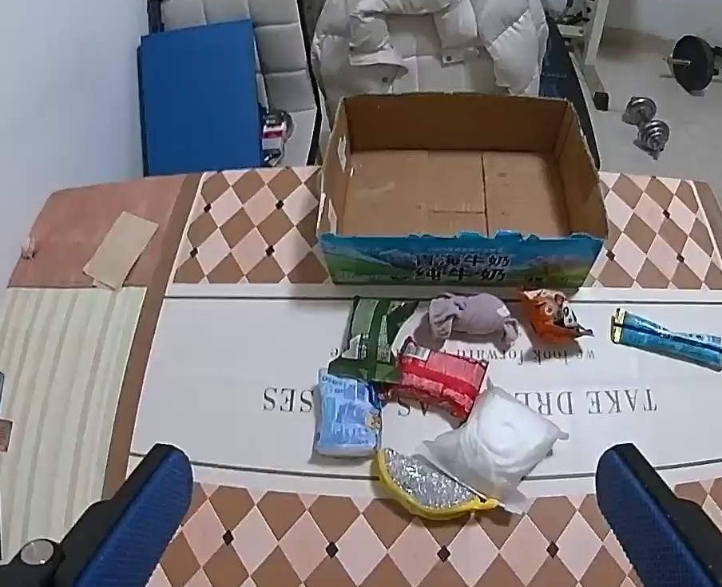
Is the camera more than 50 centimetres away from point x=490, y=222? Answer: yes
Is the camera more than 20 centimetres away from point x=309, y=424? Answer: yes
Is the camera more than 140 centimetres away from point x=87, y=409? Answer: no
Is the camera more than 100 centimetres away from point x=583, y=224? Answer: no
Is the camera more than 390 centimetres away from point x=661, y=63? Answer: no
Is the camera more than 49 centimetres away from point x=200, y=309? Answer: yes
